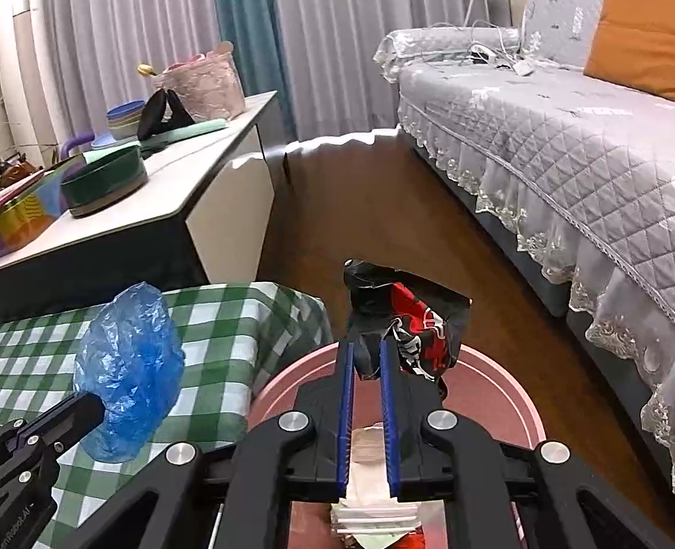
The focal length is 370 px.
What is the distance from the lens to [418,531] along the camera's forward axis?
0.34 meters

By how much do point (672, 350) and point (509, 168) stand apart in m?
0.46

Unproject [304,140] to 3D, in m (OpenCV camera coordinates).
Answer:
(-0.202, -0.786, 2.063)

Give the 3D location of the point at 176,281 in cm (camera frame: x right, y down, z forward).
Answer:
(-19.6, 0.9, 41.5)

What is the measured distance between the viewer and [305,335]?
45.0 cm

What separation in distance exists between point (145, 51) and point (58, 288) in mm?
1946

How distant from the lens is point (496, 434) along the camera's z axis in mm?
292

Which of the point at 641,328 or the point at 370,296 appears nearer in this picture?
the point at 370,296

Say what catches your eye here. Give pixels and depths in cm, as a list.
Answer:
- blue bag (133, 365): 17.0 cm
- white side table (174, 180): 46.9 cm
- grey quilted sofa (634, 169): 31.3 cm
- pink bin (485, 383): 30.4 cm

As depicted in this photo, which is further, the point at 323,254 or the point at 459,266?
the point at 323,254

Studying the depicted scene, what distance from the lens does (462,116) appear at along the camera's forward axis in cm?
81.8

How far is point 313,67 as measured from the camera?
6.009 ft

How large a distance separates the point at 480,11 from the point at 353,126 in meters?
1.04

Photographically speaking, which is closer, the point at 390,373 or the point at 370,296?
the point at 390,373

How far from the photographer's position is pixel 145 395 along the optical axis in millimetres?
172

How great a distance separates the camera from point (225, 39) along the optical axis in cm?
166.1

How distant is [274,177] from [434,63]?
0.88m

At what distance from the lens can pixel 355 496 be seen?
38.4 centimetres
